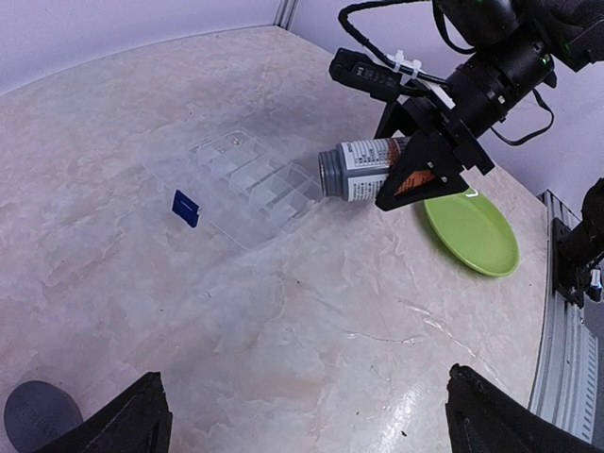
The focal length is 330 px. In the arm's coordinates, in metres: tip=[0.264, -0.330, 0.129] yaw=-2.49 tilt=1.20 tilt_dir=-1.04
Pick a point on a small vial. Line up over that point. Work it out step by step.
Small vial: at (355, 169)
Spot straight below the gripper: (250, 432)
Gap right in the picture ~ 0.060 m
Gap up in the picture ~ 0.188 m
Picture right, in the arm's axes = (cos(yaw), sin(yaw)) = (cos(-2.49), sin(-2.49)) = (-0.795, -0.606)
Picture up, in the arm's axes = (-sin(yaw), cos(yaw)) = (0.606, -0.795)
Move = gap right * picture right + gap up * picture up = 0.060 * (-0.795, -0.606) + 0.188 * (0.606, -0.795) = (0.066, -0.186) m
New position = tip + move = (0.264, -0.330) + (0.066, -0.186) = (0.330, -0.516) m
Length of the move = sqrt(0.066**2 + (-0.186)**2) = 0.197 m
Lined up already (within 0.02 m)? 0.197 >= 0.02, so no
